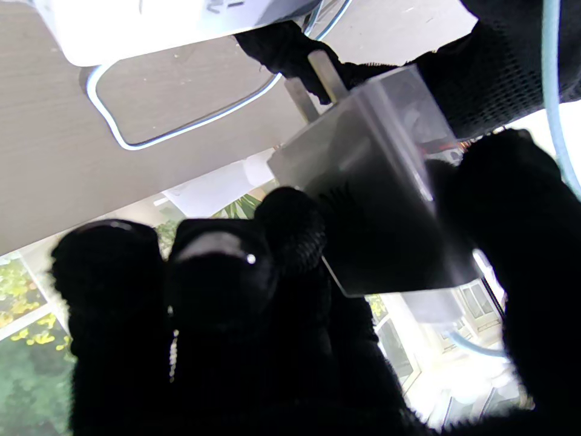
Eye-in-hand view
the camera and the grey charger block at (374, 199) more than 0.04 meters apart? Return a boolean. True
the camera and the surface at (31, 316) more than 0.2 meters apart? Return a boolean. True
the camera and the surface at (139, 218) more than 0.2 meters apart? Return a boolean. True
